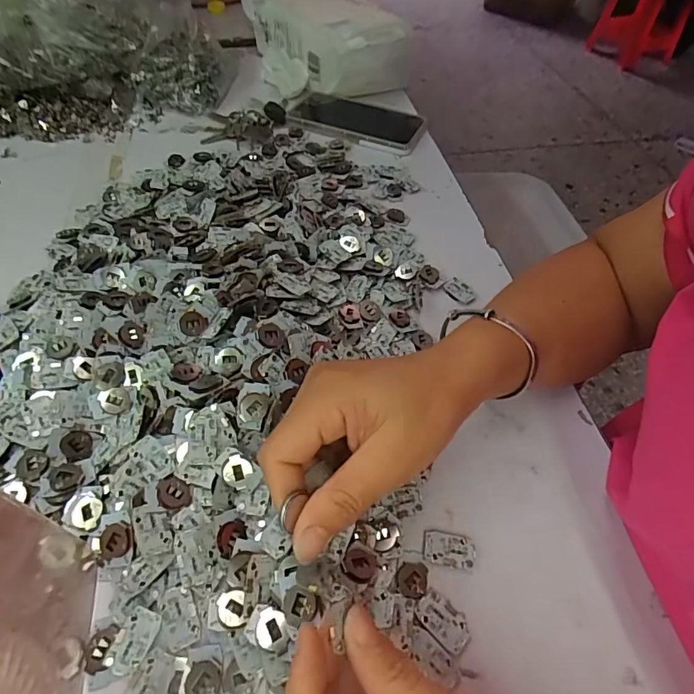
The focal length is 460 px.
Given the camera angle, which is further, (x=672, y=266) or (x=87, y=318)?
(x=87, y=318)

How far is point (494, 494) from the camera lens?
0.302 metres

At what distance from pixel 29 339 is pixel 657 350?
43.3 centimetres

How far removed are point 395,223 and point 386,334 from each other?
0.474 ft

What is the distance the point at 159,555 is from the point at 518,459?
23.4 centimetres

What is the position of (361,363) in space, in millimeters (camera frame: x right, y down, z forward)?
(7, 8, 237)

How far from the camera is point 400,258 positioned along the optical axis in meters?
0.418

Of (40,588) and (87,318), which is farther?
(87,318)

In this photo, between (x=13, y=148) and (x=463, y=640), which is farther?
(x=13, y=148)

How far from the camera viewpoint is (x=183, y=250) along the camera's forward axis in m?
0.402

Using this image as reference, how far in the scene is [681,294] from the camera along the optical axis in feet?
0.887

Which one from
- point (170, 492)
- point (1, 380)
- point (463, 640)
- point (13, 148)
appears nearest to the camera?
point (463, 640)

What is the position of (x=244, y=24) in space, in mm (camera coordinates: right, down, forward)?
(-184, -578, 800)

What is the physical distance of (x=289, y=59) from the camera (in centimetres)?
62.2

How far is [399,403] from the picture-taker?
226mm

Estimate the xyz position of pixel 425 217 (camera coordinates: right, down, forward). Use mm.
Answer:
(88, -146, 510)

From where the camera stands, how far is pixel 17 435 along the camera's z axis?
0.300 meters

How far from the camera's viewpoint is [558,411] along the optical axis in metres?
0.344

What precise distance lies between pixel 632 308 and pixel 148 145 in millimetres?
543

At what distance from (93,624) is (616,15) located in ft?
9.397

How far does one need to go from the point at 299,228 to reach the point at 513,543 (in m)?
0.301

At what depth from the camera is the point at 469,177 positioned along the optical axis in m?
0.761

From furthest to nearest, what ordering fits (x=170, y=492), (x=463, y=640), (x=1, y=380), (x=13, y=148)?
(x=13, y=148), (x=1, y=380), (x=170, y=492), (x=463, y=640)
